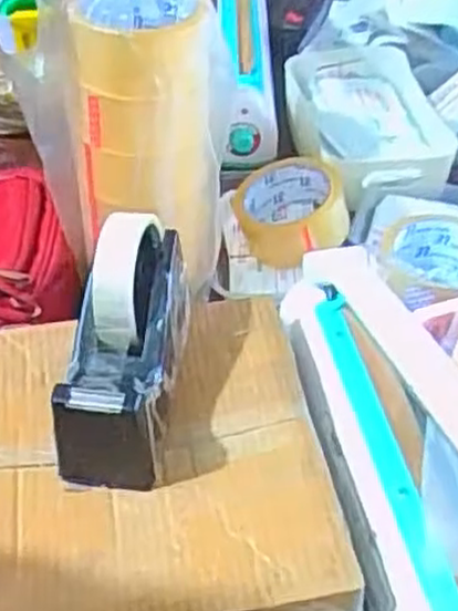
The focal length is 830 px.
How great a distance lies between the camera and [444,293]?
60.1 centimetres

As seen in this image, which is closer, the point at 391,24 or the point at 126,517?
the point at 126,517

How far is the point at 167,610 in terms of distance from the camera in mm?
448

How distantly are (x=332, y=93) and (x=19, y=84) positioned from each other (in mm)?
422

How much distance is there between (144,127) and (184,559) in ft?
0.919

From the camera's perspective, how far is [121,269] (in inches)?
19.41

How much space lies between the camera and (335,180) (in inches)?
29.76

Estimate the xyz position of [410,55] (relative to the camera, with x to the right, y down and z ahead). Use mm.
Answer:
(204, -280, 924)

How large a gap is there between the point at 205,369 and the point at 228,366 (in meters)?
0.017

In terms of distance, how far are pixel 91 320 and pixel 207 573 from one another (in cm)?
16.5

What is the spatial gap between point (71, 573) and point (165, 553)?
5.4 centimetres

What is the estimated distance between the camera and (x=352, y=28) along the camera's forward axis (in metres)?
1.017

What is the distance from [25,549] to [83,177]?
27.2 centimetres

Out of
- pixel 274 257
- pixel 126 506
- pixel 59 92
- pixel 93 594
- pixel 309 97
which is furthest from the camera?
pixel 309 97

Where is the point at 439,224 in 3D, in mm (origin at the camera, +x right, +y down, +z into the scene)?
(170, -66, 670)

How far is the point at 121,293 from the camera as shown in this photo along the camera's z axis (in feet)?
1.623

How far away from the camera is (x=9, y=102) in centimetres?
84.0

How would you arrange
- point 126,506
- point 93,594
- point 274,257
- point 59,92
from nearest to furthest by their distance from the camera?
point 93,594 < point 126,506 < point 59,92 < point 274,257

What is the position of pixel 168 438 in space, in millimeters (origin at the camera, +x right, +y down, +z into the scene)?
(-39, 86, 536)

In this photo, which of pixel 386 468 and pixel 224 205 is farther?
pixel 224 205

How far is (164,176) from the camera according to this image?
0.593 meters

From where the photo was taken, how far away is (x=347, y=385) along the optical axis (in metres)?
0.587

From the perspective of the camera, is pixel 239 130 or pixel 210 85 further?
pixel 239 130
